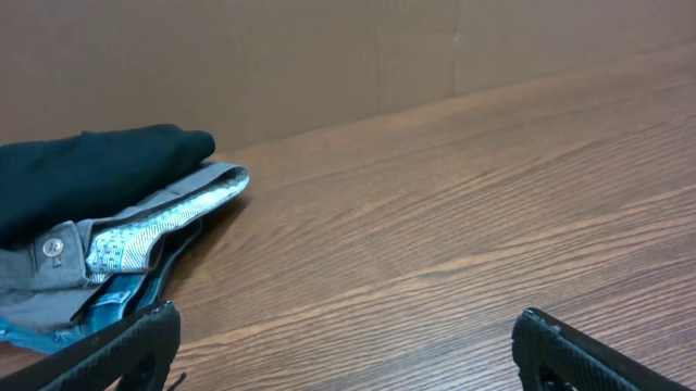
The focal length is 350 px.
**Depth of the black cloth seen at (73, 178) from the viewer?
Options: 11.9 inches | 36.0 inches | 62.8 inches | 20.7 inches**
11.9 inches

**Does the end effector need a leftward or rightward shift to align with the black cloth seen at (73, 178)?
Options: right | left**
left

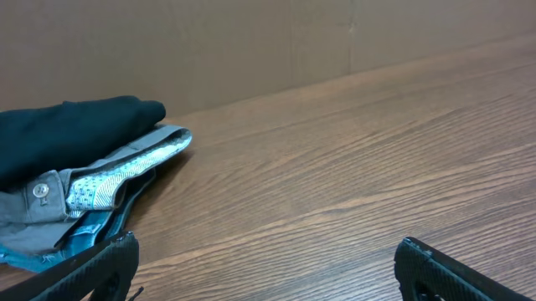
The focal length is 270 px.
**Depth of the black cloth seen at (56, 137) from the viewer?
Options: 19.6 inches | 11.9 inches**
11.9 inches

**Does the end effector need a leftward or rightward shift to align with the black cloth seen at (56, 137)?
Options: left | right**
left

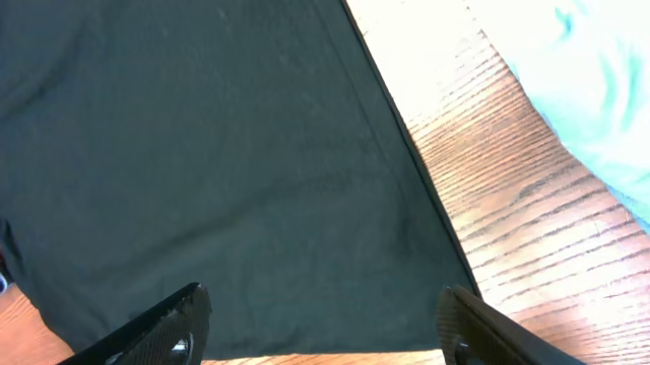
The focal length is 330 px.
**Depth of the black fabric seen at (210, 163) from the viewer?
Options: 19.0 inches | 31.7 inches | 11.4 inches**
11.4 inches

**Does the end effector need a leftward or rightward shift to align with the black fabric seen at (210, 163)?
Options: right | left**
left

